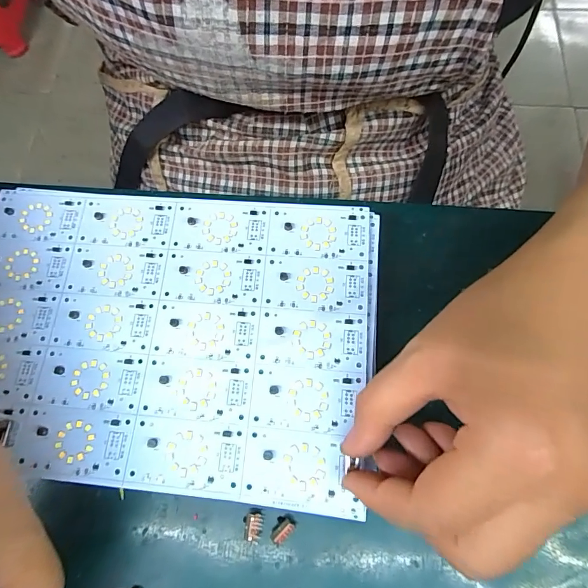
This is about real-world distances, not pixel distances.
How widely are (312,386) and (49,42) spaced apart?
160.3 cm

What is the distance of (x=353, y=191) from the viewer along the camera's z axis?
27.7 centimetres

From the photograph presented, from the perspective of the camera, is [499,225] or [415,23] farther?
[499,225]

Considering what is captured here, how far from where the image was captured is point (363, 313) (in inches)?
8.61

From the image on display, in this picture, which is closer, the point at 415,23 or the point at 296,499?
the point at 415,23

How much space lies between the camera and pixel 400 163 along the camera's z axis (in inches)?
10.95

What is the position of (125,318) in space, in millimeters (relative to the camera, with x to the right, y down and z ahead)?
(-98, 14, 220)

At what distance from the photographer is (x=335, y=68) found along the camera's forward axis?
0.183 m

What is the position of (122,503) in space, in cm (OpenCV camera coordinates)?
(-9.5, 11.6, 21.2)

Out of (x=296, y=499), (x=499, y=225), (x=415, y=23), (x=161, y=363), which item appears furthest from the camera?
(x=499, y=225)

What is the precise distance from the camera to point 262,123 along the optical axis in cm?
25.7

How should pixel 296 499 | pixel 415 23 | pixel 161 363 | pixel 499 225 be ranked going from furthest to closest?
pixel 499 225 → pixel 161 363 → pixel 296 499 → pixel 415 23

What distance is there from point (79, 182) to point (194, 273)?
3.994 feet

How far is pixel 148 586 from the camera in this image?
0.200m

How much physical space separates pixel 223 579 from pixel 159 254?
179 millimetres

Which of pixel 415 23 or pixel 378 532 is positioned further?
pixel 378 532

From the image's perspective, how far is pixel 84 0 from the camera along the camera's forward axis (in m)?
0.171

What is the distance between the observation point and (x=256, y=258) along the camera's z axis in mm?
229

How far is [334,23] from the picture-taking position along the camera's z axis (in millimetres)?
165

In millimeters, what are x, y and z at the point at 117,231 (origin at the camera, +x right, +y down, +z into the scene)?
(-110, -39, 236)

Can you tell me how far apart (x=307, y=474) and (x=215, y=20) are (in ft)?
0.700

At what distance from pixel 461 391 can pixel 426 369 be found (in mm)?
17

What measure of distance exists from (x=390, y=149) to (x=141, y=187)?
206 mm
